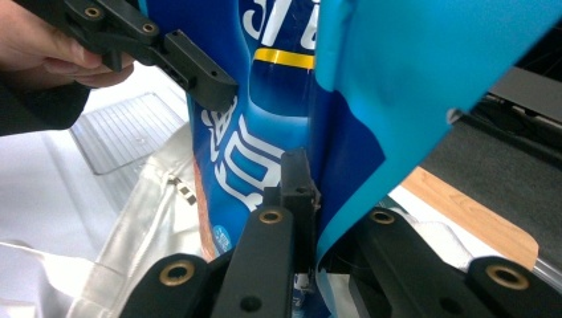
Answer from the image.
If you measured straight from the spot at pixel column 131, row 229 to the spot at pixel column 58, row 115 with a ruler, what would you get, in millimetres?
102 mm
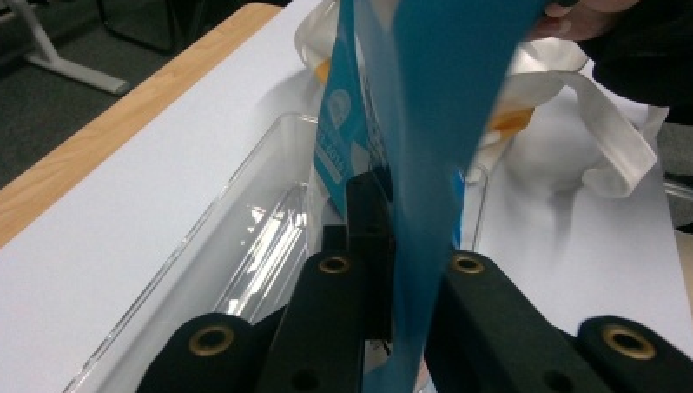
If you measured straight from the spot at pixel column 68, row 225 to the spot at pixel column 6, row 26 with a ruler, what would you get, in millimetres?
2003 mm
